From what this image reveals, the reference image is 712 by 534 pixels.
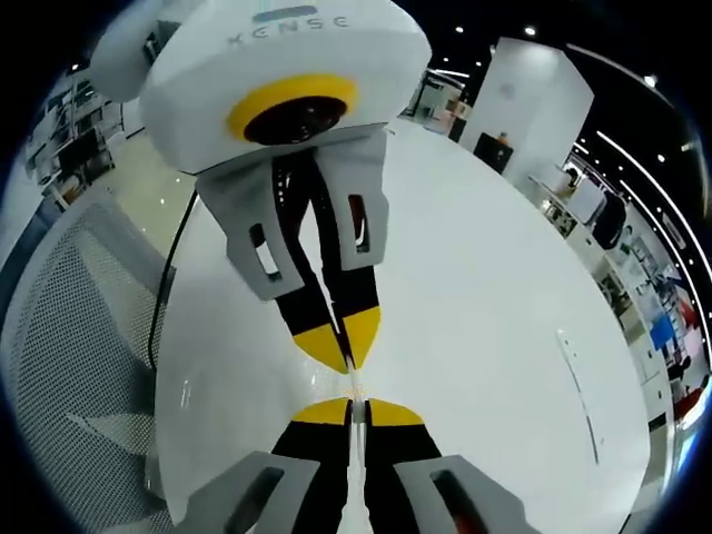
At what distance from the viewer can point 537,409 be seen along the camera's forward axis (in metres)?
0.211

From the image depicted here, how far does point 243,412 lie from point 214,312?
0.109 meters

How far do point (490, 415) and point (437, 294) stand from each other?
0.562 ft

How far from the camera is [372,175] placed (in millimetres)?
87

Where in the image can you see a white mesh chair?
[67, 334]

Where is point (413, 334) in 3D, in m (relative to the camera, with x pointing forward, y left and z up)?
(0.254, -0.063, -0.057)

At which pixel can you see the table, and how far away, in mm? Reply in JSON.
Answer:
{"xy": [490, 334], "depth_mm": 277}

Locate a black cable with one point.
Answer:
(164, 283)

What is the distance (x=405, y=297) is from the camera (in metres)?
0.285

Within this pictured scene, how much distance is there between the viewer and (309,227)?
33.2 centimetres

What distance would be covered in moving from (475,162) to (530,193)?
62.34 inches

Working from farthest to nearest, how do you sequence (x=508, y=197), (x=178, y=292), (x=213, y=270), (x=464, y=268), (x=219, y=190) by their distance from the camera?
(x=508, y=197)
(x=464, y=268)
(x=213, y=270)
(x=178, y=292)
(x=219, y=190)

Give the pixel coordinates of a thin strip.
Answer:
[577, 385]

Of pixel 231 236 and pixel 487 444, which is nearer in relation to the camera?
pixel 231 236

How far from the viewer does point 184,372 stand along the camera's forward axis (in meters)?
0.166

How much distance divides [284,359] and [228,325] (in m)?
0.068

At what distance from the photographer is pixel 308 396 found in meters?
0.187

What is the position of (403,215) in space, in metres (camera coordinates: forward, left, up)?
(0.412, -0.085, 0.125)

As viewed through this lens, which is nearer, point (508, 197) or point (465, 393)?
point (465, 393)

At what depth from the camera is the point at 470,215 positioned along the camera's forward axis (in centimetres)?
49.4

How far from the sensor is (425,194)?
503 mm
